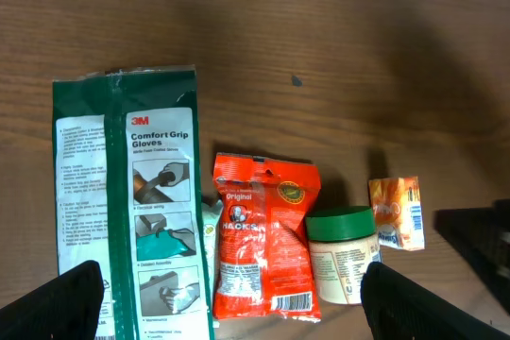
Input: Which of the jar or the pale green packet seen at 212,212 does not have the other one to its left, from the camera's view?
Output: the pale green packet
Input: Which side, right or left, should the arm veer to deliberately nudge the jar?
Output: right
Input: In this photo, which way should my eyes move to go from the barcode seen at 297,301 to the pale green packet seen at 212,212, right or left?
Output: left
